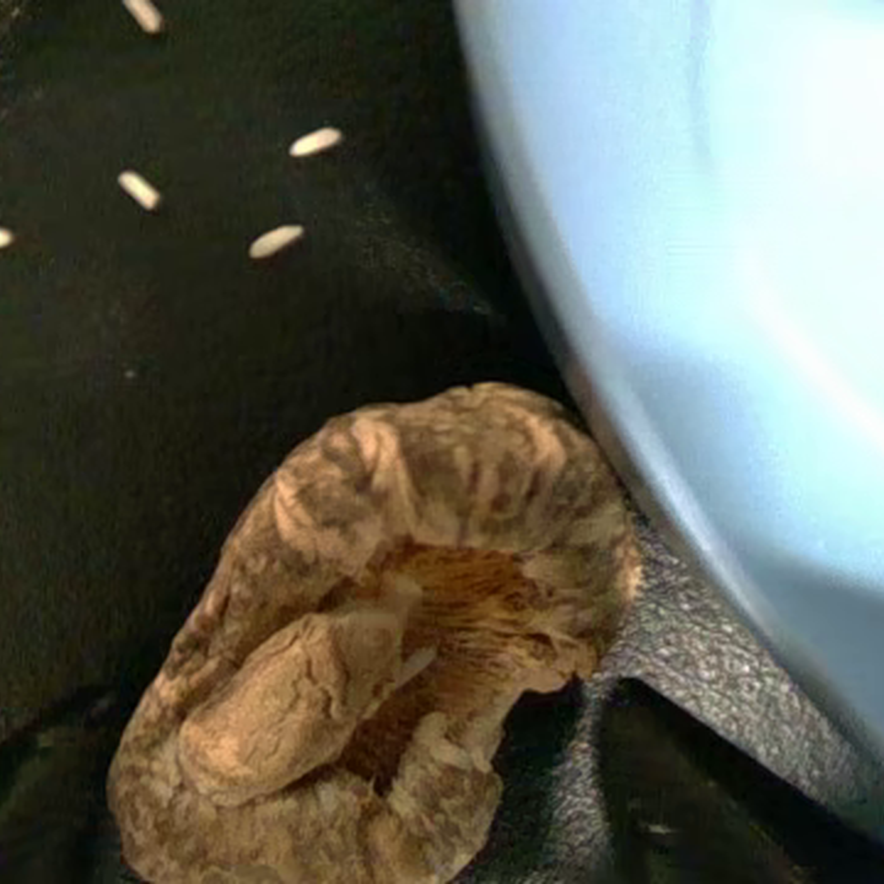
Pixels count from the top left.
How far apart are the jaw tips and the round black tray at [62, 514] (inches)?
1.8 inches
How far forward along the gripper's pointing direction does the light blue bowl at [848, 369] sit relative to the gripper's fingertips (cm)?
3.4 centimetres
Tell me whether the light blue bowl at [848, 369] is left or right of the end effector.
Right
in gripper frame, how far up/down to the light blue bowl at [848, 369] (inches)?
1.3 inches up
